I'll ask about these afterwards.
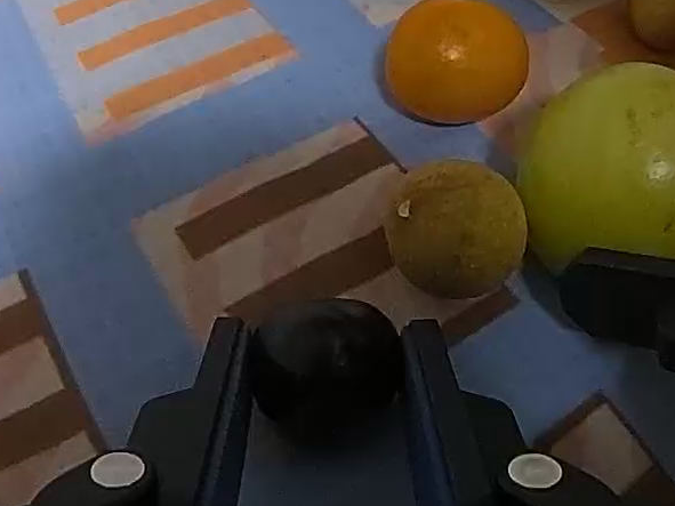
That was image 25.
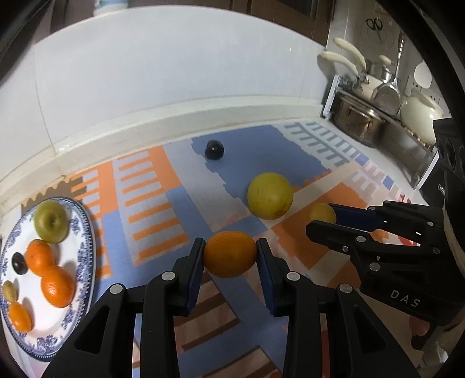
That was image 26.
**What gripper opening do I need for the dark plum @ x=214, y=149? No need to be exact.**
The dark plum @ x=214, y=149: about 27 mm.

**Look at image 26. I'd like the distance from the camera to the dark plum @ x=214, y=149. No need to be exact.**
Roughly 250 mm from the viewpoint.

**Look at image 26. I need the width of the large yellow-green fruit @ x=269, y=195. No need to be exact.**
49 mm

